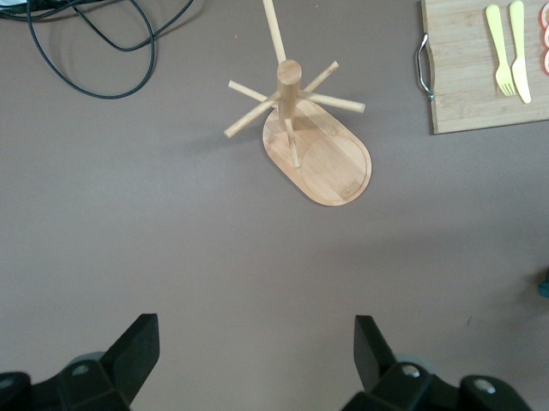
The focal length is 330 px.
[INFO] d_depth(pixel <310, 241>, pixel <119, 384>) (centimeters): 50.8
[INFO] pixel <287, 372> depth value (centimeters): 64.3
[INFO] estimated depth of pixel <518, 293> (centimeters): 62.7
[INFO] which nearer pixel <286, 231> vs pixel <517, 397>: pixel <517, 397>
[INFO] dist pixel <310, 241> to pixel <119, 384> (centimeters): 52.1
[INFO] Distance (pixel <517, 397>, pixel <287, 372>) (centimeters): 61.2
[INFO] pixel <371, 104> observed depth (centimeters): 60.6
